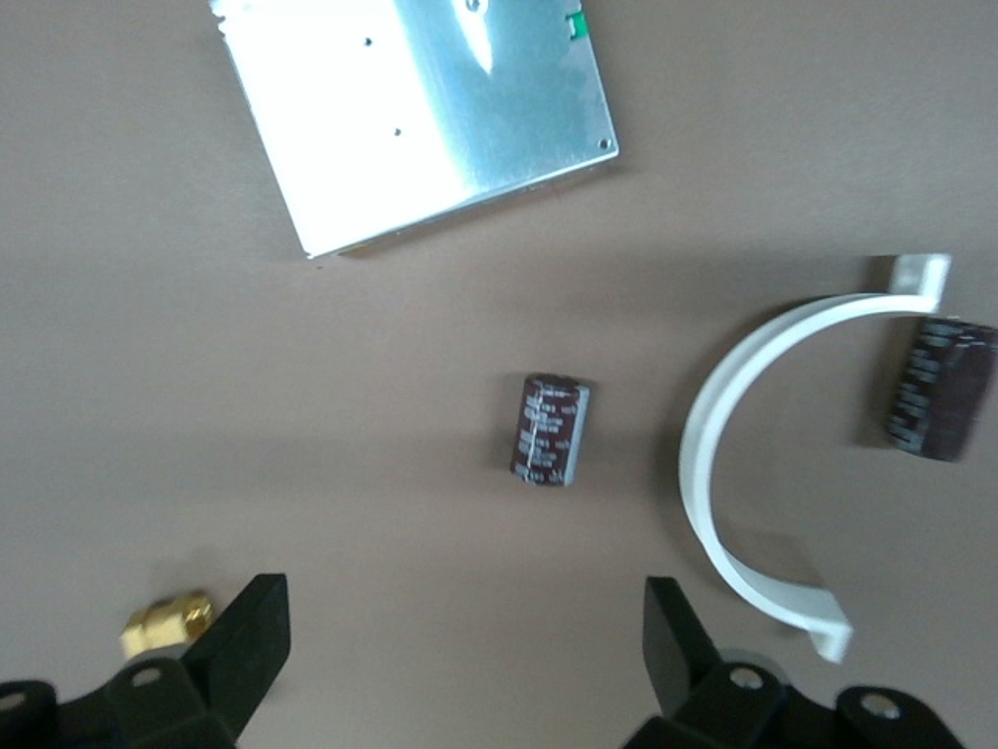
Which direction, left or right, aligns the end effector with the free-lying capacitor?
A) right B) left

A) right

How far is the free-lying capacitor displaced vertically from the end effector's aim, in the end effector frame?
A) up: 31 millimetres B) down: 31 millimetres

A) up: 31 millimetres

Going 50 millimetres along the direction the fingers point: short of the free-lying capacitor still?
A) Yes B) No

A) Yes

